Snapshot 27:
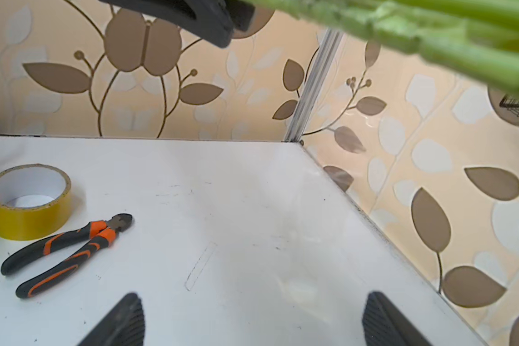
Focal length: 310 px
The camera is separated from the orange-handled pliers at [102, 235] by 16.9 inches.
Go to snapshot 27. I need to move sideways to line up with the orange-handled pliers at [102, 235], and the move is 8.4 inches left.
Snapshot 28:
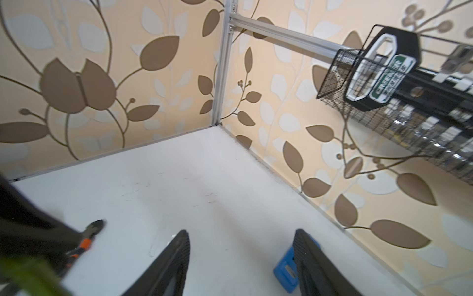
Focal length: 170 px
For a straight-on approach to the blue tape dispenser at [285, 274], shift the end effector 3.8 inches right and 12.1 inches down.
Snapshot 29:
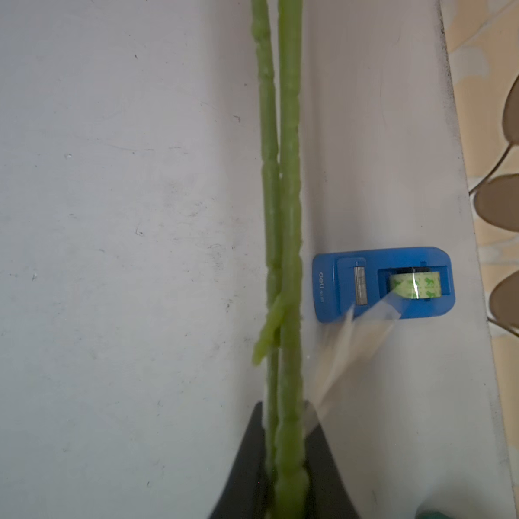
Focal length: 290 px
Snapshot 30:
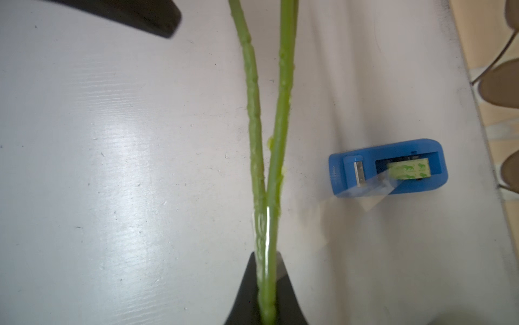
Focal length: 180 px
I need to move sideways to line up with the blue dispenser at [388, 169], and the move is 5.3 inches right.
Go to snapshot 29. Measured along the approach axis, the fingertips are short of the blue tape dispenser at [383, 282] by 5.2 inches.
